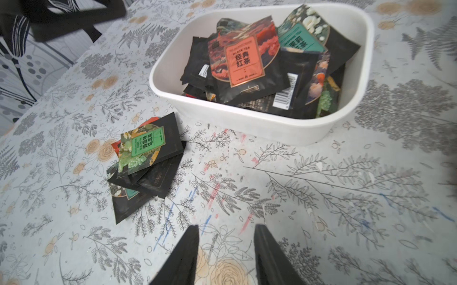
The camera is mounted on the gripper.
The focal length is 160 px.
**Camera view: the orange-label tea bag at [245, 64] left or right of the gripper?**
right

**From the wrist cam's point of view, where is the white storage box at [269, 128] relative to the gripper's aim, horizontally and vertically?**
4.2 centimeters right; 2.8 centimeters up

**Find the gripper-frame vertical offset from the pointing axis to the orange-label tea bag at [245, 64].**
8.1 centimeters up

**How far past the fingertips, in the pointing direction, is the orange-label tea bag at [245, 64]?**
about 13.1 centimeters

**how far ahead along the gripper direction is the white storage box**
about 8.8 centimeters

